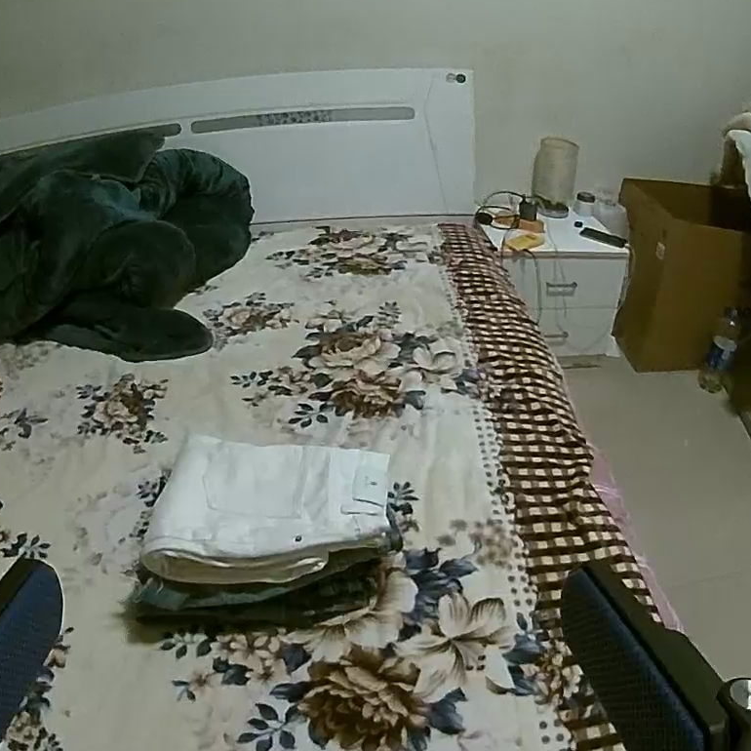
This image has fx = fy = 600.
(1) Give me the longest visible dimension of the white pants near (269,505). (in feet) Return JSON.
Solution: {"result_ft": 0.9}
(2) Is the white nightstand near (576,286) nearer to the camera than the white pants near (269,505), or the other way round? Return JSON.
Solution: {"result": "white pants"}
(3) What's the depth to the cardboard box near (674,276) (feet)? Return JSON.
Solution: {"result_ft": 5.3}
